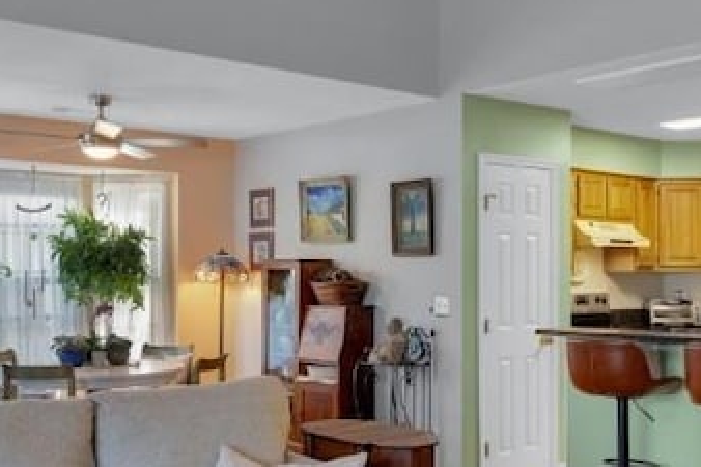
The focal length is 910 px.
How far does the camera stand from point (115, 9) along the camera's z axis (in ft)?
14.7

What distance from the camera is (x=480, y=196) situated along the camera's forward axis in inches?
223

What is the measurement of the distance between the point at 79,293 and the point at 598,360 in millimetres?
3120

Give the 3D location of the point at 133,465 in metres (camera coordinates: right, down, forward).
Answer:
(-0.72, 0.78, 3.04)

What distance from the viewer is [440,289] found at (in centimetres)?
572

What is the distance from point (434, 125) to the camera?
5810 millimetres

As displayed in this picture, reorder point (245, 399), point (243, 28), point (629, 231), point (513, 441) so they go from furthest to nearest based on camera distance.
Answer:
point (629, 231)
point (513, 441)
point (243, 28)
point (245, 399)

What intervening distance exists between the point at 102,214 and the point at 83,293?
1913 millimetres

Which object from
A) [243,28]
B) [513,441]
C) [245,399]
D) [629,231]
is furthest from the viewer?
[629,231]

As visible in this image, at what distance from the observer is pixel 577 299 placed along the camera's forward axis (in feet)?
23.0

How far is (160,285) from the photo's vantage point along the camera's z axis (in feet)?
24.6

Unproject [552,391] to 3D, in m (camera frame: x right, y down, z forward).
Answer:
(1.38, 1.08, 6.13)

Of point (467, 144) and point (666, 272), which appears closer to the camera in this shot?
point (467, 144)

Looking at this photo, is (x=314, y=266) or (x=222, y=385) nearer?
(x=222, y=385)

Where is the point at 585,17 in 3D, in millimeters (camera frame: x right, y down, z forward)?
(1279, -1168, 4954)

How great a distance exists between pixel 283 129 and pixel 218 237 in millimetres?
1123

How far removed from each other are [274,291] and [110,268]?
164 cm

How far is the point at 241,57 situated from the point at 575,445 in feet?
9.10

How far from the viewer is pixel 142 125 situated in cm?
703

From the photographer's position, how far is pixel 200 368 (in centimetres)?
552

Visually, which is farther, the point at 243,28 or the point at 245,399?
the point at 243,28

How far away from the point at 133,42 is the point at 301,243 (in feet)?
8.71

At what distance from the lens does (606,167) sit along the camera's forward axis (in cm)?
707
